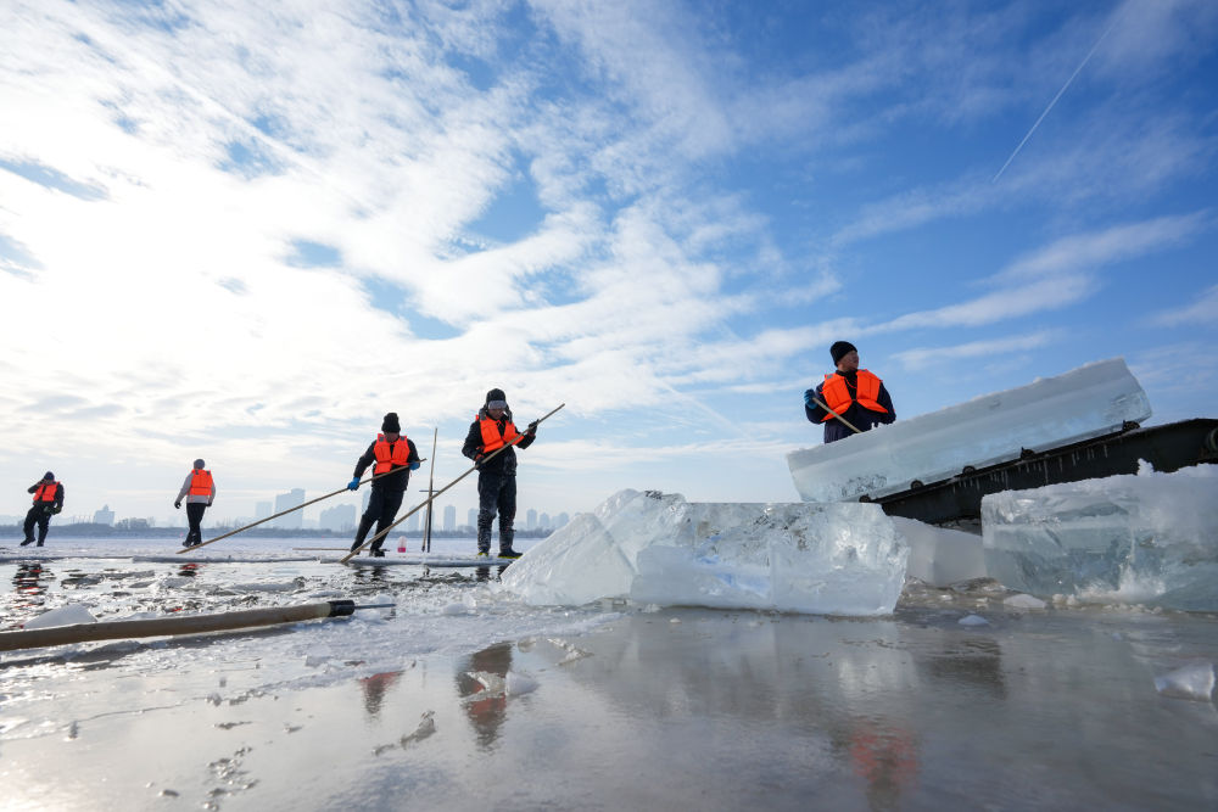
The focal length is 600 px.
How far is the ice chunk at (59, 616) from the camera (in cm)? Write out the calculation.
Edge pixels: (22, 626), (96, 618)
Real size ≈ 30.8 cm
Size in pixels = √((96 − 22)² + (626 − 618)²) = 74 px
Distance from the camera = focal length × real size ÷ size in pixels = 600 × 30.8 ÷ 74 = 249.7 cm
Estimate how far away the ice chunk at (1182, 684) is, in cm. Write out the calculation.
Edge pixels: (1154, 682), (1217, 682)
Real size ≈ 15.7 cm
Size in pixels = 1217 − 1154 = 63 px
Distance from the camera = focal length × real size ÷ size in pixels = 600 × 15.7 ÷ 63 = 149.5 cm
